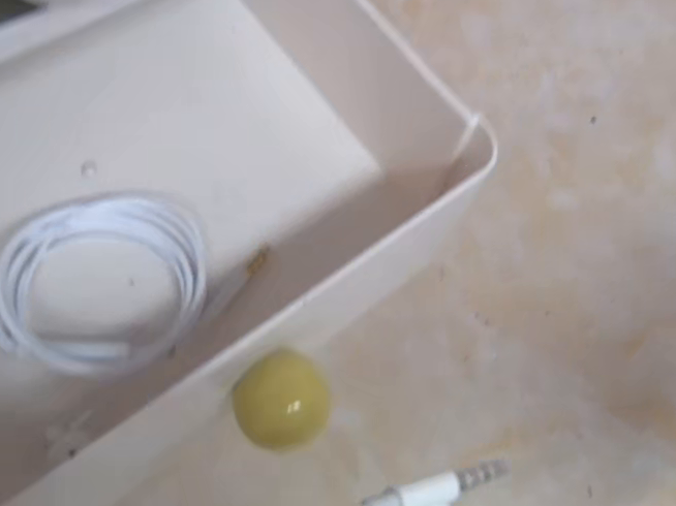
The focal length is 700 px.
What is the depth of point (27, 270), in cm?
22.6
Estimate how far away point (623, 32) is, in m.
0.459
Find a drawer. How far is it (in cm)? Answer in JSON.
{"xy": [246, 98], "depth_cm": 27.9}
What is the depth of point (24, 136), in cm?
25.1
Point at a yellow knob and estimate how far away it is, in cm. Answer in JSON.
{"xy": [280, 399], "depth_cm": 19.7}
